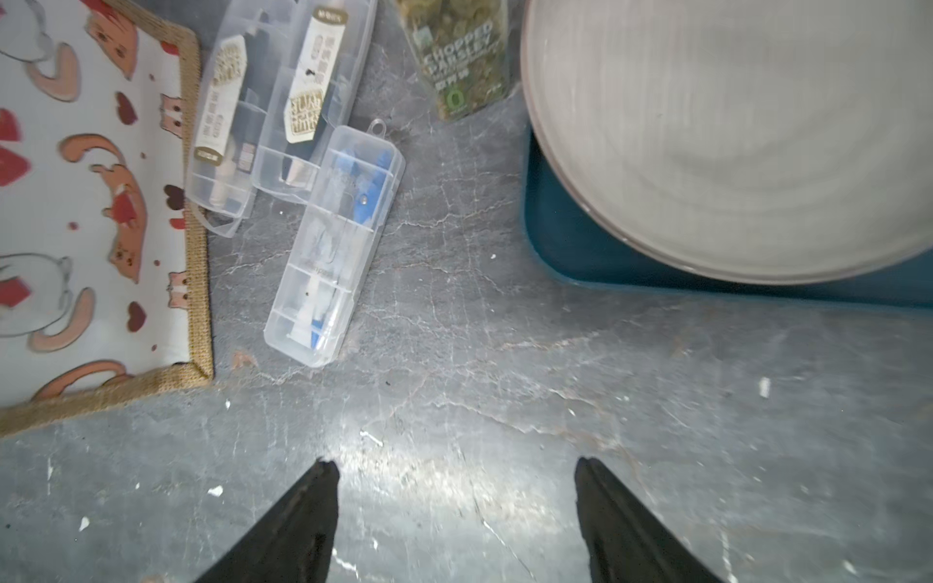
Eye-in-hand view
To grasp the case at (351, 193), the gripper must open about 1.8 inches.
The span of the case at (351, 193) along its longest direction is 5.5 inches.
